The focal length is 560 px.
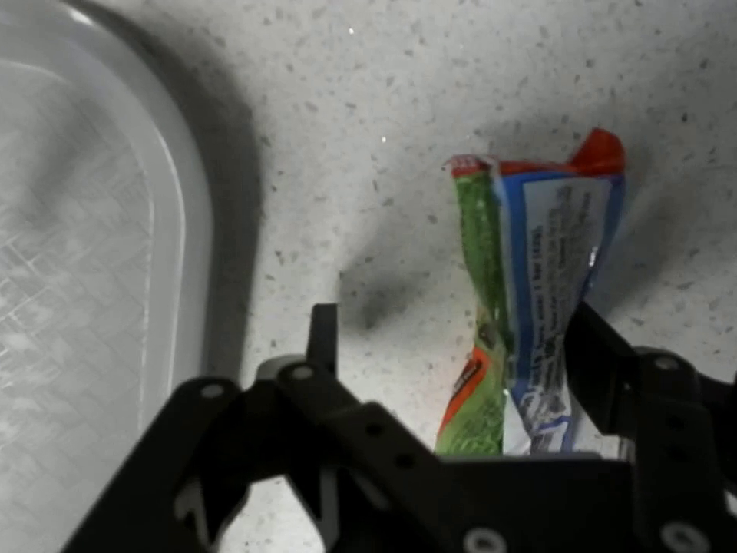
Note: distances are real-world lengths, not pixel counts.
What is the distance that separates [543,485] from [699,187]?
0.119m

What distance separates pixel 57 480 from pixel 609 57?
0.216 m

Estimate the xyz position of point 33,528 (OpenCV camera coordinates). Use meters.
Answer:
(-0.117, 0.088, 0.193)

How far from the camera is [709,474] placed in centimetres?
8.2

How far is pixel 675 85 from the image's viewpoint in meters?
0.157

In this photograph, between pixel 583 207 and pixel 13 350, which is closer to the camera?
pixel 583 207

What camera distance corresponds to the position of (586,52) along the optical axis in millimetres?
153

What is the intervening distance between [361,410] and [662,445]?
0.048m

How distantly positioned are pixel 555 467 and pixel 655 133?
0.362ft

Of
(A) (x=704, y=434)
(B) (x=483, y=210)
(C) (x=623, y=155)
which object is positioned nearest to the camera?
(A) (x=704, y=434)

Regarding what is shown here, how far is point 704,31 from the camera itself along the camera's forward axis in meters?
0.152

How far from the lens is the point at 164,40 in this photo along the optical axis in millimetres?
145

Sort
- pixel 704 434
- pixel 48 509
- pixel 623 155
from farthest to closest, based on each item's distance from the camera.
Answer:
pixel 48 509
pixel 623 155
pixel 704 434

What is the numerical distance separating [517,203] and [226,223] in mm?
82

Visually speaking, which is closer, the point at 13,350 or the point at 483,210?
the point at 483,210

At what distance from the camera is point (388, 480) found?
3.17 inches

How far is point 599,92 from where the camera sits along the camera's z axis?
6.15 inches

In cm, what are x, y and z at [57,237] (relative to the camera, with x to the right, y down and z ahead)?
(-9.0, -1.1, 15.9)

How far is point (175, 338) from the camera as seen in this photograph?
0.157 m

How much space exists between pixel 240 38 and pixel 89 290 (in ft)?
0.281

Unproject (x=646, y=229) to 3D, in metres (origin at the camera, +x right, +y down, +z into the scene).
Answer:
(0.083, -0.014, 0.170)

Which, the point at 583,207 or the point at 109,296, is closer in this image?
the point at 583,207

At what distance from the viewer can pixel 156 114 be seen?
13.6cm
